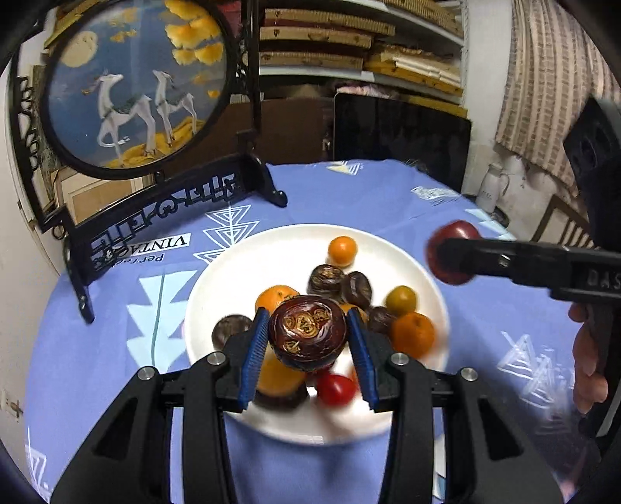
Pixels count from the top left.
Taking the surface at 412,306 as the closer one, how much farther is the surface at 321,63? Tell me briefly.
by 649 mm
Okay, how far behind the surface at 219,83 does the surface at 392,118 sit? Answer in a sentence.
The surface at 392,118 is farther by 736 mm.
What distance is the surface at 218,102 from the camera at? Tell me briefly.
302 mm from the camera.
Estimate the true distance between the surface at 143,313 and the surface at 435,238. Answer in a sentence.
They're about 300 mm apart.
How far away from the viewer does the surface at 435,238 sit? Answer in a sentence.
It's about 123 mm away.
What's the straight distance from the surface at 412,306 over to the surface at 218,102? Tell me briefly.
Approximately 389 mm.
